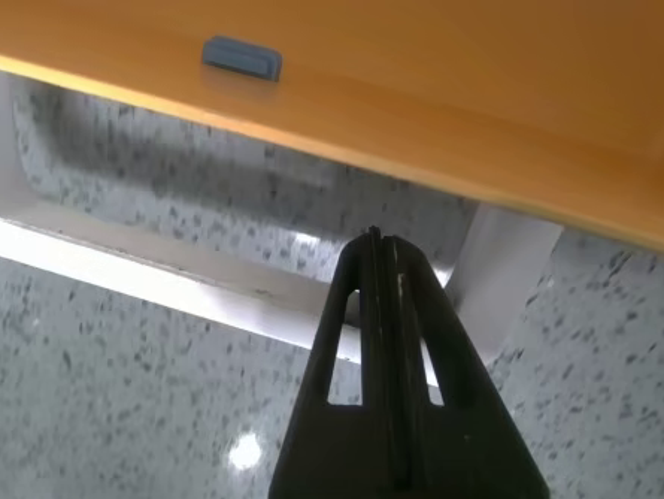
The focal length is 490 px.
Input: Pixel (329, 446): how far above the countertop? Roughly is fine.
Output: Its height is 3 inches.
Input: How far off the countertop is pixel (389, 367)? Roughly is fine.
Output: Its height is 3 inches.
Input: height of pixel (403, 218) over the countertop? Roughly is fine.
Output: It's 0 inches up.
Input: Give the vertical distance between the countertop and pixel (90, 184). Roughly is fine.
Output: It's 0 inches up.
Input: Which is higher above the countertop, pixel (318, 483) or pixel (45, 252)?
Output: It's pixel (318, 483).
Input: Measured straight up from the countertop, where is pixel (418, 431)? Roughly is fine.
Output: It's 3 inches up.
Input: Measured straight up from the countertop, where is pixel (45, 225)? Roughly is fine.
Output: It's 1 inch up.
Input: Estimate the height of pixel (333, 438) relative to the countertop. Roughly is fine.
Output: It's 3 inches up.
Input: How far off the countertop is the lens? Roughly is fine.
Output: It's 5 inches up.
